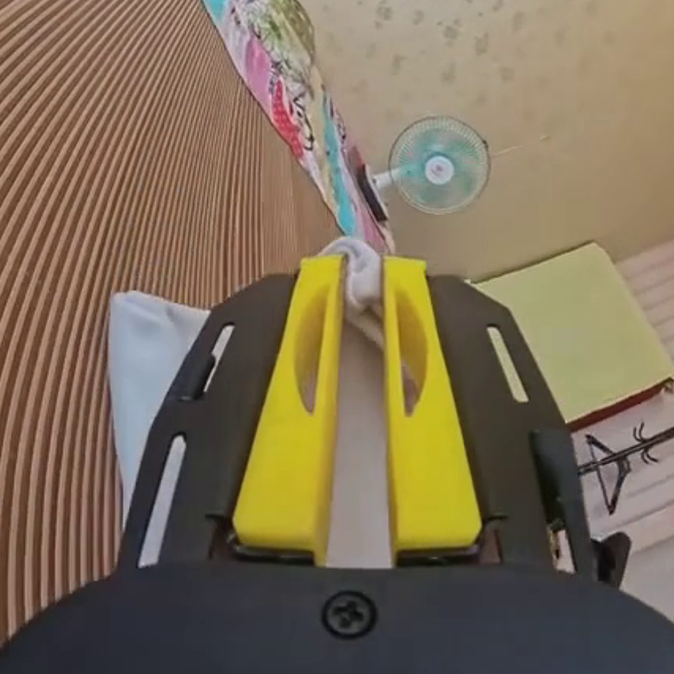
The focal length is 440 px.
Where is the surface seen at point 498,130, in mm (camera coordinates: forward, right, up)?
(2100, 861, 1090)

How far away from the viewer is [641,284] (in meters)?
3.080

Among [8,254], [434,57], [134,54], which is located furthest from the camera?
[434,57]

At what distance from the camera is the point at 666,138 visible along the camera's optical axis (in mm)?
2195

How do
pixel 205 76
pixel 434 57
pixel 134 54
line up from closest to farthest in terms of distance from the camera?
pixel 134 54 < pixel 205 76 < pixel 434 57

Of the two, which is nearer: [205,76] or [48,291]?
[48,291]

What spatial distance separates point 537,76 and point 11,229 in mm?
2346

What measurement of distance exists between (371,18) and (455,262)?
1.760 m

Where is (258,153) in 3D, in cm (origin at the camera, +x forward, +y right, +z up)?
(81.0, -15.9, 35.1)

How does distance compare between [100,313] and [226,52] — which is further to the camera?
[226,52]

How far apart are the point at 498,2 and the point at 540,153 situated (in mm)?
986

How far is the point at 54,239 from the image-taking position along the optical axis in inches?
11.57

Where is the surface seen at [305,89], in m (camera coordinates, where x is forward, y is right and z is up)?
(1.376, -0.121, 0.845)

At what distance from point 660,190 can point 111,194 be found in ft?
11.529

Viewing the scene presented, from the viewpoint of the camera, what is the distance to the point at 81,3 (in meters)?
0.354

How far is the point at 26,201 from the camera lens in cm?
27.2

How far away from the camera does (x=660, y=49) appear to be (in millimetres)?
1673

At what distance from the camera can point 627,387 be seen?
2.554 metres

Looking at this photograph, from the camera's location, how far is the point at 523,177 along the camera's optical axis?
2.400m

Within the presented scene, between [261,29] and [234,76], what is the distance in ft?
1.601

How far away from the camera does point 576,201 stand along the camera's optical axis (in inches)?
102.81

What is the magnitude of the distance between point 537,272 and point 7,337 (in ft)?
10.815

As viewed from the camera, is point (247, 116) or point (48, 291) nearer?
point (48, 291)
